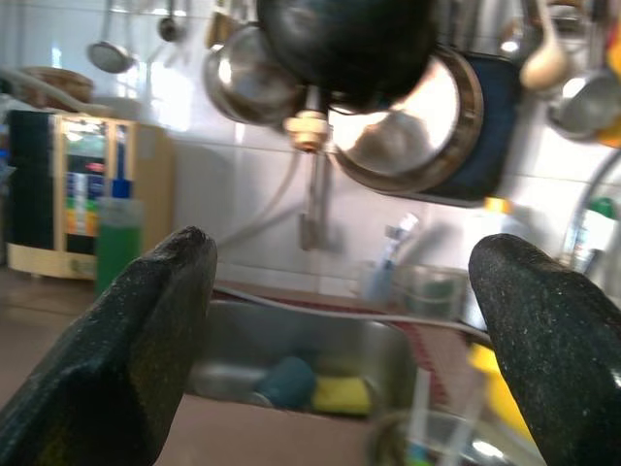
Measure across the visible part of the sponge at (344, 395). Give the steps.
True size ≈ 9.3 cm
Edge pixels: (315, 393), (370, 397)
Size in pixels = √((370 − 315)² + (397 − 393)²) = 55 px
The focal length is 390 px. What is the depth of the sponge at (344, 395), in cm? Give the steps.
Distance = focal length × true size ÷ size in pixels = 390 × 9.3 ÷ 55 = 65.9 cm
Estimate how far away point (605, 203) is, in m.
0.647
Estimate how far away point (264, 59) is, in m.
0.607
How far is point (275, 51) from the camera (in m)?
0.581
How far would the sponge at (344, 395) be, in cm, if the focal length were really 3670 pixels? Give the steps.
Distance = focal length × true size ÷ size in pixels = 3670 × 9.3 ÷ 55 = 620.6 cm
